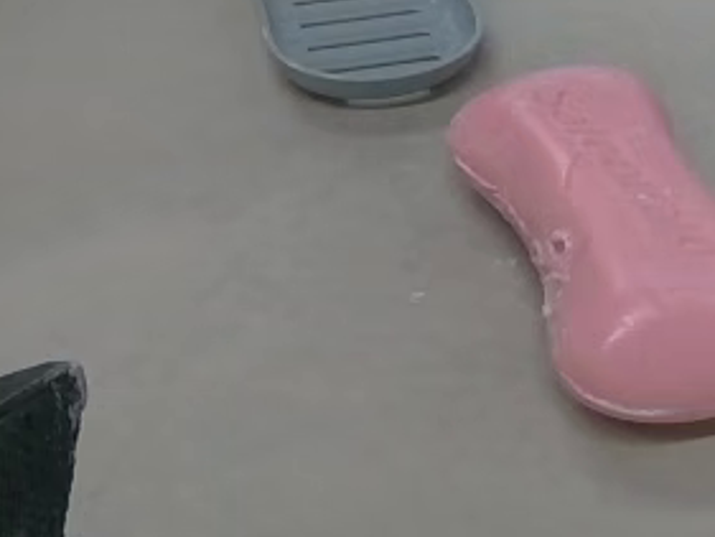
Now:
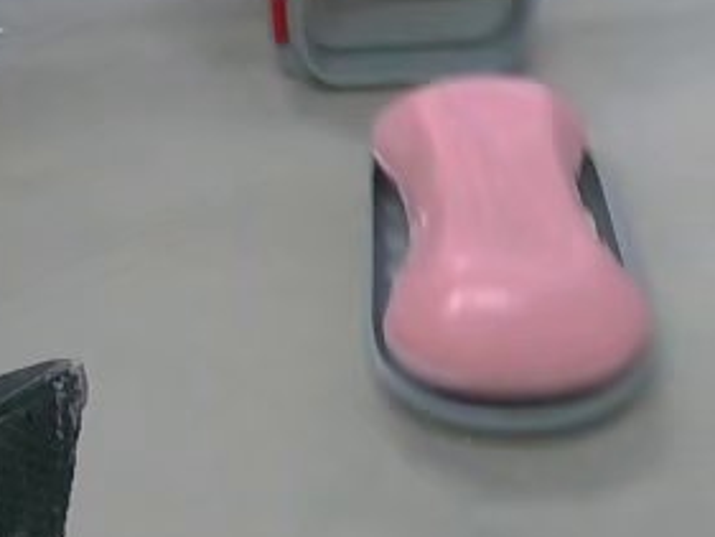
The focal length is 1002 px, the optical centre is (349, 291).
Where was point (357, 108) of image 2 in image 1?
out of view
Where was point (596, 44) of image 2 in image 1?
out of view
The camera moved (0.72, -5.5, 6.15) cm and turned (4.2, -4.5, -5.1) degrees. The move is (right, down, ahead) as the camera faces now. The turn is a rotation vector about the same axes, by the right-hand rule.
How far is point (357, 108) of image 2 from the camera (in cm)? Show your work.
Match in image 1: out of view, so can't triangulate
Depth ≈ 26.8 cm
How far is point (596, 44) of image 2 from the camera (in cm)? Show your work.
Match in image 1: out of view, so can't triangulate
Depth ≈ 28.7 cm
